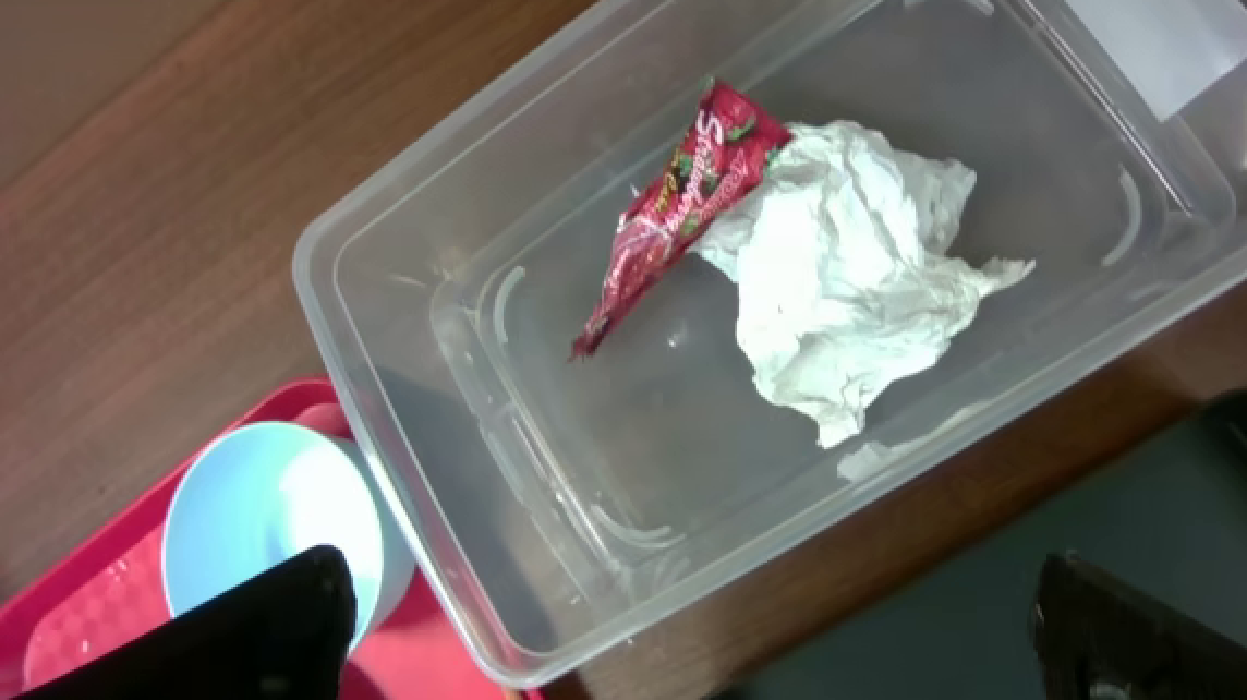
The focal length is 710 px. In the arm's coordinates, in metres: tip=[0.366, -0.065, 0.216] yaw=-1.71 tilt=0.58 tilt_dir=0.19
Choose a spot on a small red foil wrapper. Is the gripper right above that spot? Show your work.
Small red foil wrapper: pixel (713, 171)
Where the gripper would land: (798, 462)
Gap right in the picture ≈ -0.032 m
Gap up in the picture ≈ 0.123 m
Picture right, in the arm's axes = (cos(yaw), sin(yaw)) = (cos(-1.71), sin(-1.71)) = (-0.139, -0.990)
Picture up, in the arm's axes = (-sin(yaw), cos(yaw)) = (0.990, -0.139)
Move = gap right × picture right + gap up × picture up = -0.032 × (-0.139, -0.990) + 0.123 × (0.990, -0.139) = (0.126, 0.015) m
Goal = tip + move = (0.366, -0.065) + (0.126, 0.015) = (0.492, -0.050) m
Distance to move = √(0.126² + 0.015²) = 0.127 m
Lined up (within 0.02 m)? 0.127 ≥ 0.02, so no
